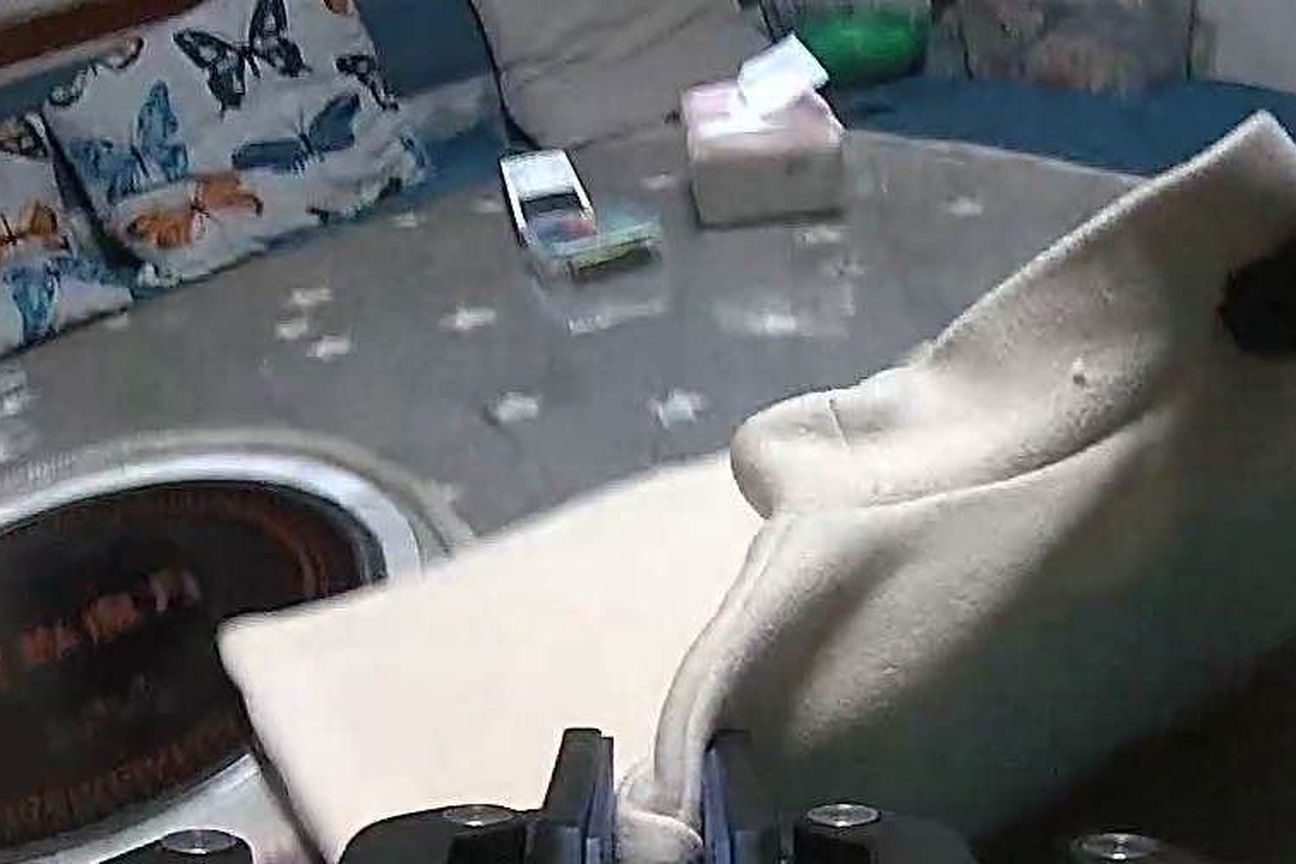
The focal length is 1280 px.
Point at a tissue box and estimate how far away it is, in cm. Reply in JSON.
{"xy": [765, 139], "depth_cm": 68.1}
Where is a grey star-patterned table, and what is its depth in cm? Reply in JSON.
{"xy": [50, 379], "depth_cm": 63.3}
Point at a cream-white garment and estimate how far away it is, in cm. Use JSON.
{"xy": [1079, 516], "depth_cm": 18.3}
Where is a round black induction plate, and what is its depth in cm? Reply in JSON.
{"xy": [84, 671], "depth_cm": 38.7}
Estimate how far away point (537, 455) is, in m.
0.48
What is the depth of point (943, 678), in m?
0.17
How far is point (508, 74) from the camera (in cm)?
241.8
